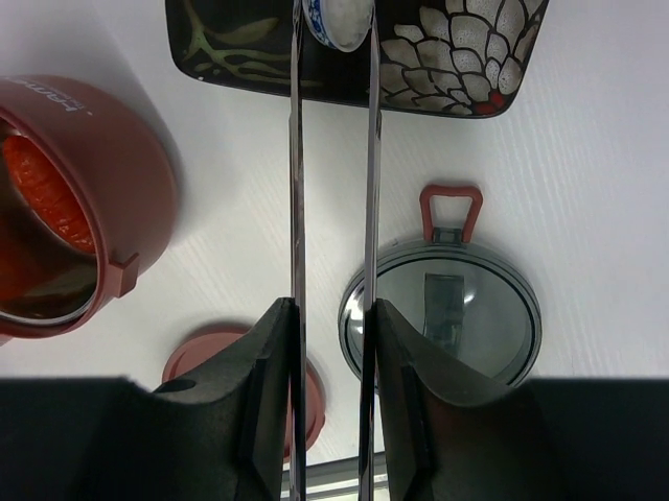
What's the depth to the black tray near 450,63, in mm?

216 mm

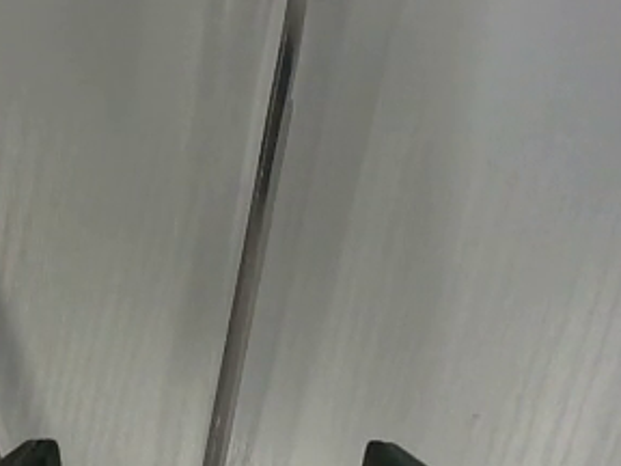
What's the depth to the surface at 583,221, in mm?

202 mm

